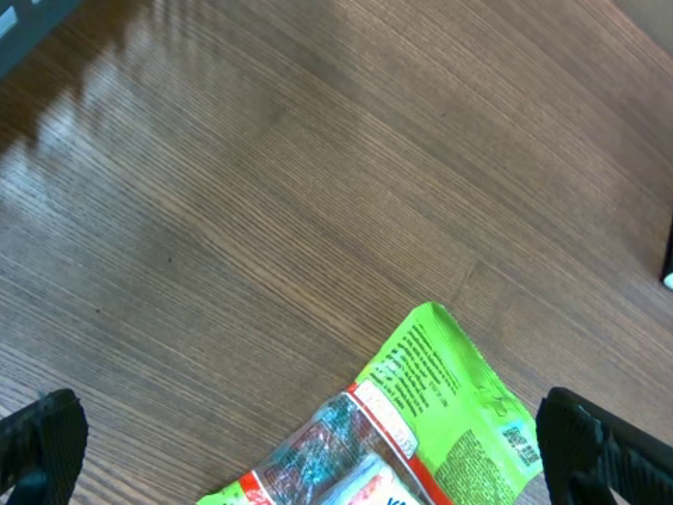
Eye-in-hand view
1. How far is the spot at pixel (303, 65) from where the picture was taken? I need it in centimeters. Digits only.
29.5
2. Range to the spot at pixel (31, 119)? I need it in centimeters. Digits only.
23.3
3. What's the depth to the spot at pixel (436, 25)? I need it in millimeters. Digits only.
338
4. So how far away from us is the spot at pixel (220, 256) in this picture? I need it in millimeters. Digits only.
258
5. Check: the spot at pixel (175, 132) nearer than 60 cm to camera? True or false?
True
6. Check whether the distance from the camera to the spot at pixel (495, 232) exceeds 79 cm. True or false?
False
